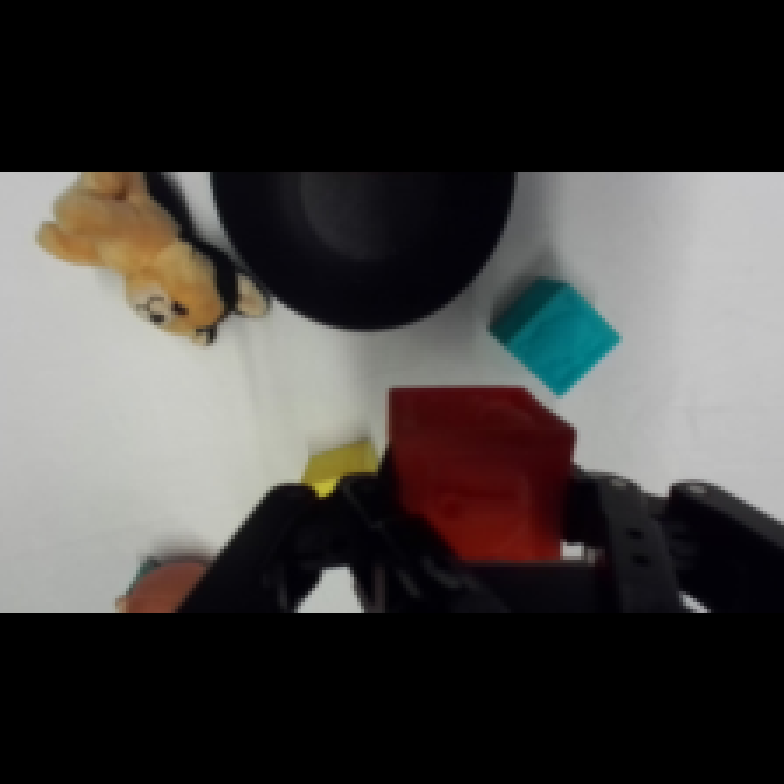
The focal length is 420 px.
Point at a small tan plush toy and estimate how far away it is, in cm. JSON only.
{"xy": [148, 264], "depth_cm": 26.9}
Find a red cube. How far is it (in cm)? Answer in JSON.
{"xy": [477, 474], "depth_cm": 12.4}
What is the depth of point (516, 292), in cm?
32.4
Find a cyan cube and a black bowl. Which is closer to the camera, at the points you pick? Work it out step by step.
Cyan cube: at (554, 334), depth ~ 28.1 cm
Black bowl: at (365, 243), depth ~ 31.1 cm
Depths: 28.1 < 31.1
Closer to the camera: cyan cube
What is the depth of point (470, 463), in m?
0.12
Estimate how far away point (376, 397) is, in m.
0.35
